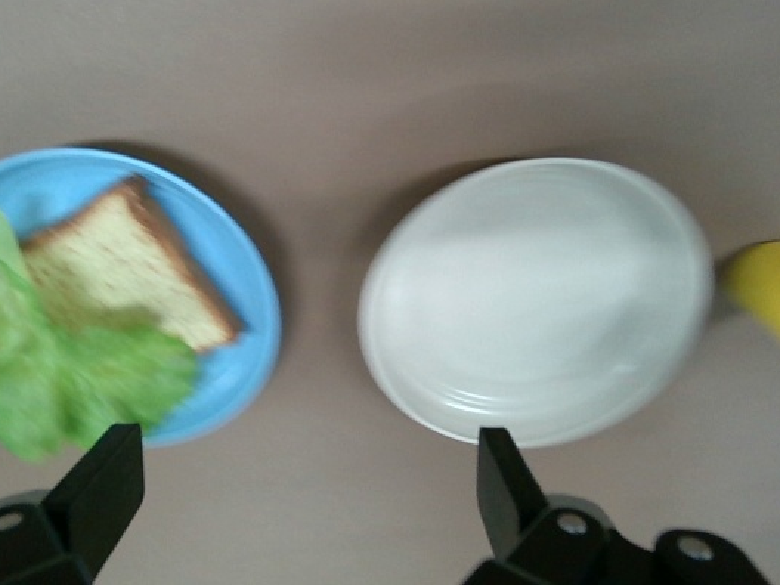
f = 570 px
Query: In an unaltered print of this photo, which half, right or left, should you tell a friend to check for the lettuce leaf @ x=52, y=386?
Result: left
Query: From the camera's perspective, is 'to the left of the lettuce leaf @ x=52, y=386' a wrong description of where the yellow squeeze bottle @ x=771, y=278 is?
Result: yes
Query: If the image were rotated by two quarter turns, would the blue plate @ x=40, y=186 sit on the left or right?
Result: right
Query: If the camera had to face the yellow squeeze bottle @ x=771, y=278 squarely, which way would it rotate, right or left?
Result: right
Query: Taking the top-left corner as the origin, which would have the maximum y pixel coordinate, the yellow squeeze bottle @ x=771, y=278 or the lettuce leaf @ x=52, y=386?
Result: the lettuce leaf
